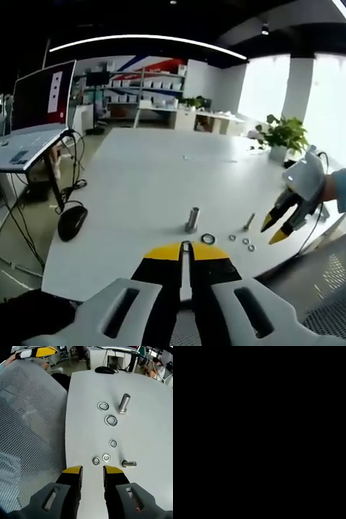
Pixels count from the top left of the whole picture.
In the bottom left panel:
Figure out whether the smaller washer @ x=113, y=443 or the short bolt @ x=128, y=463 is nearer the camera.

The closer one is the short bolt.

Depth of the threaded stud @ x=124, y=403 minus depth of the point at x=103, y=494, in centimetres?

3.4 centimetres.

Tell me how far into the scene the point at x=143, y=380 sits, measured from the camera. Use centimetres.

About 29.0 centimetres.

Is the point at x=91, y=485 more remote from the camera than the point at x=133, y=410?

no

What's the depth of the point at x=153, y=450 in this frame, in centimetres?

Estimated at 15.7 centimetres.

